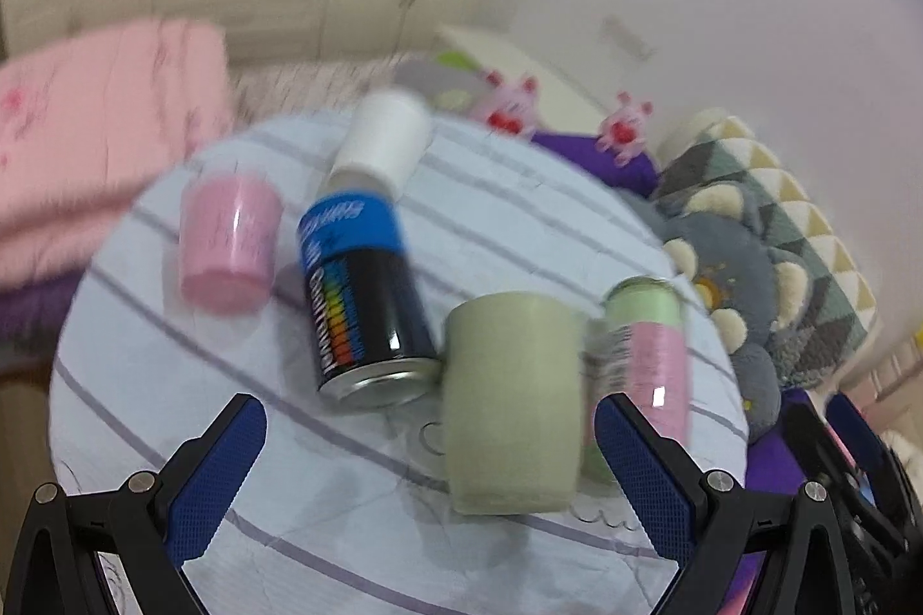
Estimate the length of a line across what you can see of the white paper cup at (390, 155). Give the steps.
Physical size ~ 5.7 cm
Edge pixels: (346, 136), (415, 167)
Size in the image = sqrt((415 - 346)**2 + (167 - 136)**2) = 76 px
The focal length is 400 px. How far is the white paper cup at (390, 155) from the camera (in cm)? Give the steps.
Depth = focal length * physical size / size in the image = 400 * 5.7 / 76 = 30.0 cm
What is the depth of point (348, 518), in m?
0.173
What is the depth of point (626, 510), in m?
0.204
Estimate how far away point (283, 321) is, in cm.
23.1
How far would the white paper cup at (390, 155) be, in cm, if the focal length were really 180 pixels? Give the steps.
Depth = focal length * physical size / size in the image = 180 * 5.7 / 76 = 13.5 cm
